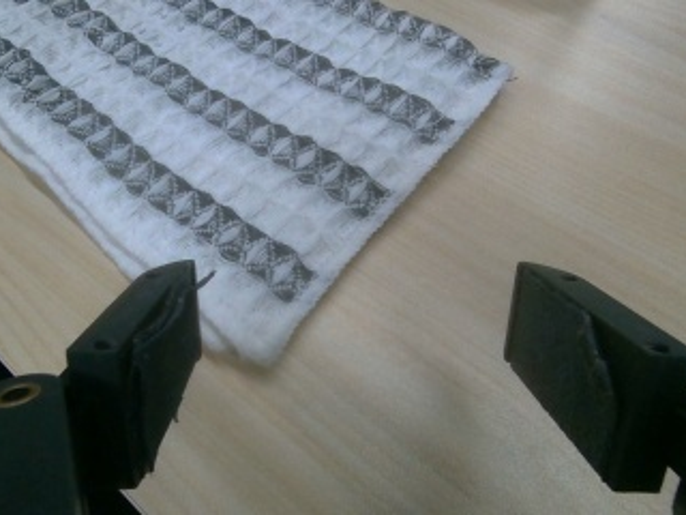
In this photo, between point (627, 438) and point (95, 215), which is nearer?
point (627, 438)

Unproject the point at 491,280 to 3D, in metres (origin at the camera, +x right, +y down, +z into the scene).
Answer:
(0.044, 0.007, 0.141)

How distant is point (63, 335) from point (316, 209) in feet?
0.274

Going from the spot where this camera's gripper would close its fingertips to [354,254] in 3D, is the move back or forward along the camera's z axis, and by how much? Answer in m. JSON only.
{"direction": "forward", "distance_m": 0.030}

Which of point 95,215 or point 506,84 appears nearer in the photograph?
point 95,215

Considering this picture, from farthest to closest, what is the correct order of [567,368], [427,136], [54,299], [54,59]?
[54,59] → [427,136] → [54,299] → [567,368]

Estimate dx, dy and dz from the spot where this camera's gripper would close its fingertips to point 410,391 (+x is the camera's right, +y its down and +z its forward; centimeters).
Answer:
(1.7, 2.9, 1.3)

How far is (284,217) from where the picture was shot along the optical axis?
5.67 inches

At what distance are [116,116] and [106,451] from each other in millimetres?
136

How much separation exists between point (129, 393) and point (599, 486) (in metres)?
0.113

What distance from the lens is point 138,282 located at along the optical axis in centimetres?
8.2

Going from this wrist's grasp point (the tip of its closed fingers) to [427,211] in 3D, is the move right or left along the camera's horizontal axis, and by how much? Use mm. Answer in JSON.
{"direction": "right", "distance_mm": 26}

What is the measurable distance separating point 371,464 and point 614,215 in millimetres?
108

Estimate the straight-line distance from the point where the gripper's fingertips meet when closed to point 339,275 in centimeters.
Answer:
2.8

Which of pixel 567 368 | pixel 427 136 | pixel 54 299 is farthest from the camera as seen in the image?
pixel 427 136

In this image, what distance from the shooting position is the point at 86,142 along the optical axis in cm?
15.7

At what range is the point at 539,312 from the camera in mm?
89

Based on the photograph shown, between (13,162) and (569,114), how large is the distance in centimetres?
19.8

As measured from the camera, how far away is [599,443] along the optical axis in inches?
2.85

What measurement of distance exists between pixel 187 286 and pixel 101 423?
29mm

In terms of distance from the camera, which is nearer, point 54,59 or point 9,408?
point 9,408

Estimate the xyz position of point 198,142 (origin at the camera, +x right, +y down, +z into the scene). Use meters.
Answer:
(-0.050, -0.040, 0.158)

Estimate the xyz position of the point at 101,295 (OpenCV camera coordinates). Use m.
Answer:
(-0.073, 0.011, 0.135)

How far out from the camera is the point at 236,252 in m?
0.138

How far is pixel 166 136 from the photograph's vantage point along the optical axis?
0.159 meters

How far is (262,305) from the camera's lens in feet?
0.424

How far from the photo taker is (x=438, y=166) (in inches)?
6.30
